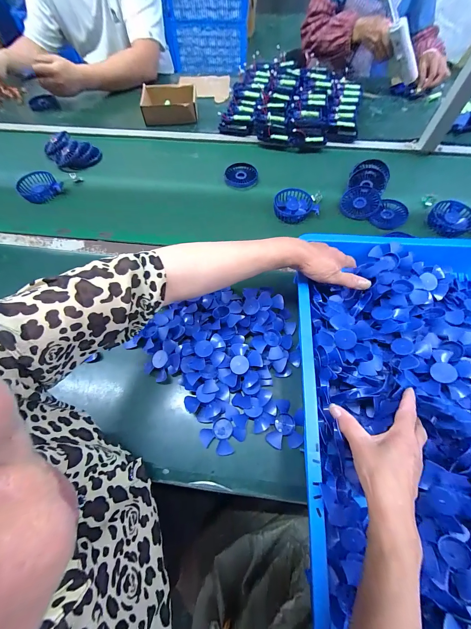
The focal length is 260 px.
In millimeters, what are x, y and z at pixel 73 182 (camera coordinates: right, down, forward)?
(-424, -346, 670)

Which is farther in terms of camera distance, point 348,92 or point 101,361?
point 348,92

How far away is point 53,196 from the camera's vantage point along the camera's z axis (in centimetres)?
65.5

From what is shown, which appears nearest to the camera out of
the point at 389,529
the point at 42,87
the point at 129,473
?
the point at 389,529

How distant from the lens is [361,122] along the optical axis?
2.420ft

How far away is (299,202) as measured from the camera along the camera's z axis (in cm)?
61.6

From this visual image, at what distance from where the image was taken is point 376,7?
2.710ft

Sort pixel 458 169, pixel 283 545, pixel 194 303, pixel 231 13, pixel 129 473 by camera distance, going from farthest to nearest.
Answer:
pixel 231 13, pixel 458 169, pixel 283 545, pixel 194 303, pixel 129 473

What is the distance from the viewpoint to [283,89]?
79.0 centimetres

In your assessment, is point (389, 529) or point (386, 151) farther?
point (386, 151)

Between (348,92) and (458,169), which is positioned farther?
(348,92)

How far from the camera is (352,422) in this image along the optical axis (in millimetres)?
333

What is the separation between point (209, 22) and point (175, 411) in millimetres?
2849

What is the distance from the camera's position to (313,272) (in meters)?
0.391

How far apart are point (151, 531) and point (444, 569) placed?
0.337 m

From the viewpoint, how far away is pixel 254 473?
38.7 centimetres

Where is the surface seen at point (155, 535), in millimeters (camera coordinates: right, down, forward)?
(-91, 251, 291)

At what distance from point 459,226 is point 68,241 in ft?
2.848

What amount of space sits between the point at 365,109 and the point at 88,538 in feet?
3.682

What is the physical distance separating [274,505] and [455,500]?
2.047ft

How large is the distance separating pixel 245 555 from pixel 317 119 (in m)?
1.106

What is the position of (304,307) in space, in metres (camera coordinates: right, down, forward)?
(0.112, -0.011, 0.419)

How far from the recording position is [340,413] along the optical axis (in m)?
0.346
